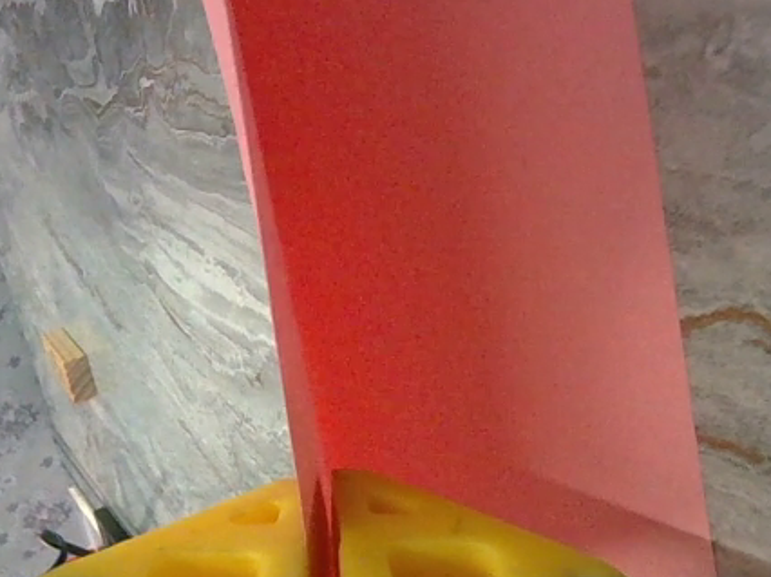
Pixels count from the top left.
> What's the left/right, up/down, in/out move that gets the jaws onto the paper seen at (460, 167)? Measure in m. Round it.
right 0.02 meters, then up 0.04 meters, then forward 0.02 meters
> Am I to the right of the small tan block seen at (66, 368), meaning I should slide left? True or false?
true
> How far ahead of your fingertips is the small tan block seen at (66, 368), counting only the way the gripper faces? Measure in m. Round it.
0.28 meters
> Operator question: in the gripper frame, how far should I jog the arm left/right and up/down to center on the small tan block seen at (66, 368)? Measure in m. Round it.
left 0.15 meters, then down 0.18 meters
